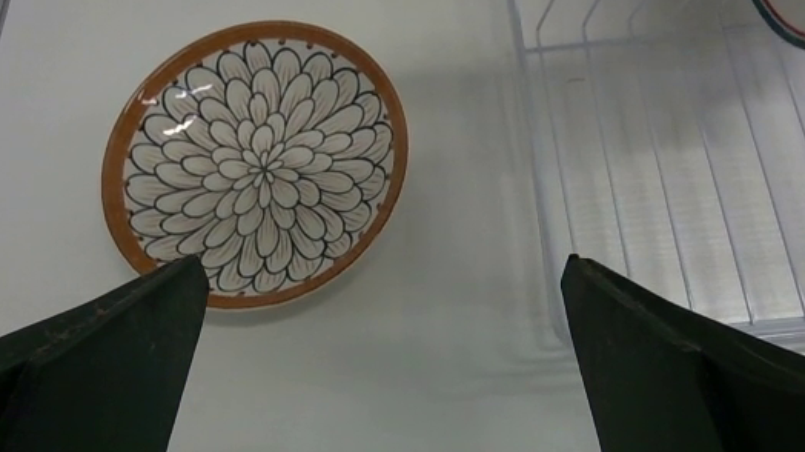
L/R of the rack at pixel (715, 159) w.r.t. gripper: right
end effector approach distance the brown-rimmed patterned plate at pixel (257, 151) (centimetres): 21.3
end effector approach distance the rack (centimetres): 18.4
the brown-rimmed patterned plate at pixel (257, 151) left/right of gripper: left
